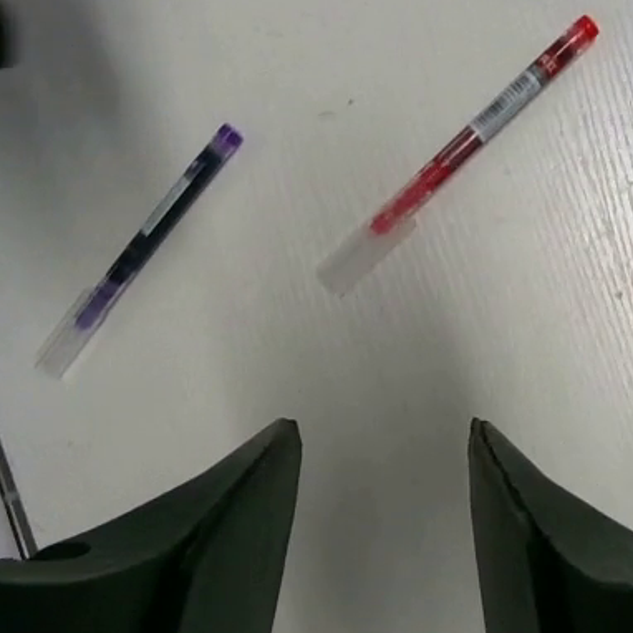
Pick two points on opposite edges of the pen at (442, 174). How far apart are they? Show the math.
Actual span ~ 14.3 cm
Edges: (325, 286), (597, 28)
Span in the image = sqrt((597 - 325)**2 + (286 - 28)**2) = 375 px
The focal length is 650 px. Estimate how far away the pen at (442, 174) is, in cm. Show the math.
Distance from the camera = focal length * actual span / span in the image = 650 * 14.3 / 375 = 24.8 cm
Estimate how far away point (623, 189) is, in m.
0.247
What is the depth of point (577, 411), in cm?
25.9
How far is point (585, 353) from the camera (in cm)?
25.6
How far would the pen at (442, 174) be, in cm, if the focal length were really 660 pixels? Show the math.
Distance from the camera = focal length * actual span / span in the image = 660 * 14.3 / 375 = 25.2 cm
